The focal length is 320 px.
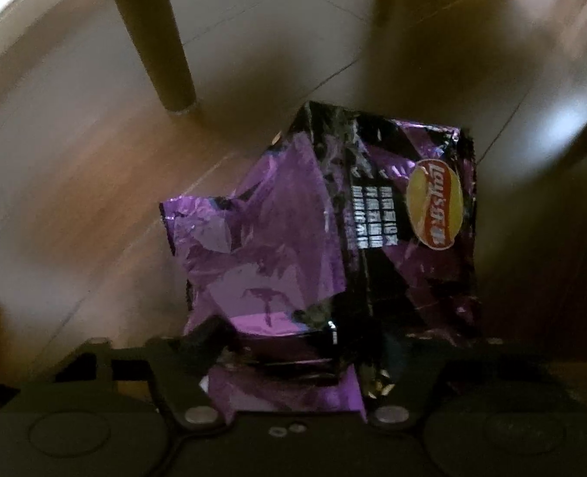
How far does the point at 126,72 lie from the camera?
24.6cm

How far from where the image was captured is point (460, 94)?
24.8 centimetres

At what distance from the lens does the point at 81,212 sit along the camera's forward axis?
0.21 m

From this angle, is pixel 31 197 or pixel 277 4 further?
pixel 277 4

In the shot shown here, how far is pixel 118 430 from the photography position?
4.6 cm

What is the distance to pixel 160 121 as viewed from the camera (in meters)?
0.23

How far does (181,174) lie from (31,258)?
154 millimetres

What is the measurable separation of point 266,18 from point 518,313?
35.0 cm

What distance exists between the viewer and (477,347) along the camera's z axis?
0.08 metres

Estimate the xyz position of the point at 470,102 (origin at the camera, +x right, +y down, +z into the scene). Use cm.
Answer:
(16.2, -12.6, 24.6)

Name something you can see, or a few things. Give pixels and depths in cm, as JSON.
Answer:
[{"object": "floor", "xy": [67, 193], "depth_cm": 21.7}]

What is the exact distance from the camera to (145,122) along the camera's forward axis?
230mm

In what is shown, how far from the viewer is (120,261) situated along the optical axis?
0.663 feet

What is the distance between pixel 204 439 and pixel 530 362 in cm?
8.5

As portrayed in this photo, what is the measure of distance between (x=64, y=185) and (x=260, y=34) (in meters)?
0.22

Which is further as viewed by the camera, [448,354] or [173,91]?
[173,91]

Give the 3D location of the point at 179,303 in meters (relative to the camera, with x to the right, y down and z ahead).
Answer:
(-0.074, 0.042, 0.198)

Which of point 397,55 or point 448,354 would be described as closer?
point 448,354
